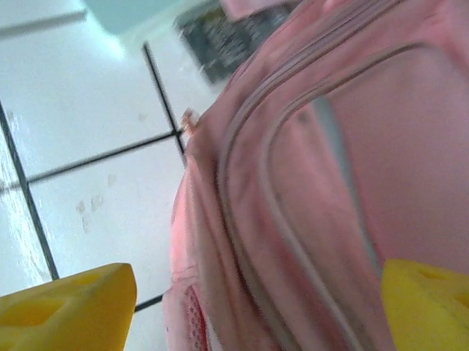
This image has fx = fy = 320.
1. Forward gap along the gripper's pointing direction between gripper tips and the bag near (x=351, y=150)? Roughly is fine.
about 4 inches
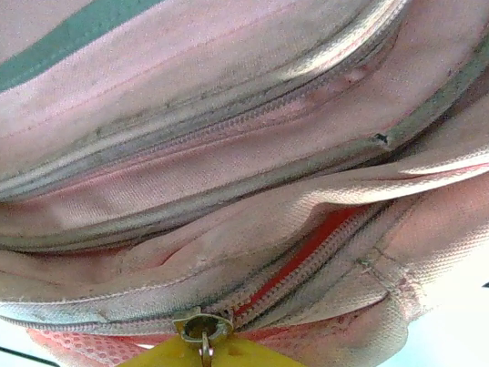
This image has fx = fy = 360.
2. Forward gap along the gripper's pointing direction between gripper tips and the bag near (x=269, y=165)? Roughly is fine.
about 1 inch
